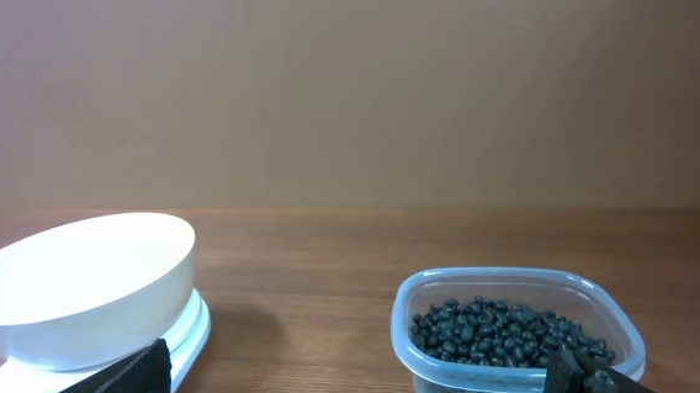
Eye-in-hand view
Q1. In a top-bottom mirrored copy of this photo, which side shows the bowl near (81,290), right or left?
A1. Left.

Q2. For the quickest grab of the scale near (19,386), should the gripper parked at the left or right edge of the picture be used?
A2. Left.

